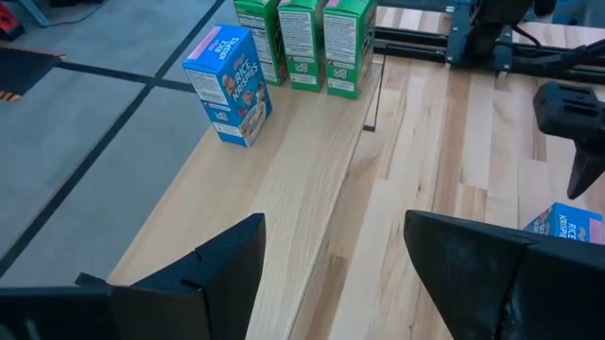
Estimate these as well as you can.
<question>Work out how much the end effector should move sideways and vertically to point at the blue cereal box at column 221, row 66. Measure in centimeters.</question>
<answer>9.1 cm left, then 5.1 cm up</answer>
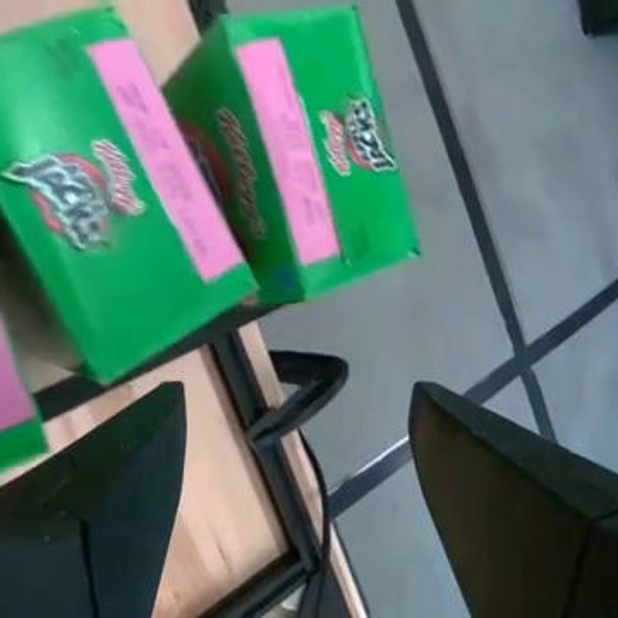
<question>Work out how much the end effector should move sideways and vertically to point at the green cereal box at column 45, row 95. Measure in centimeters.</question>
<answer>5.0 cm left, then 5.8 cm up</answer>
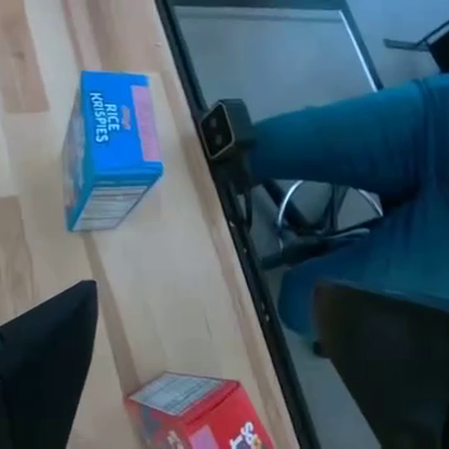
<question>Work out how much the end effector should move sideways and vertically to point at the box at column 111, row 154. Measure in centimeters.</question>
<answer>4.3 cm left, then 1.5 cm up</answer>
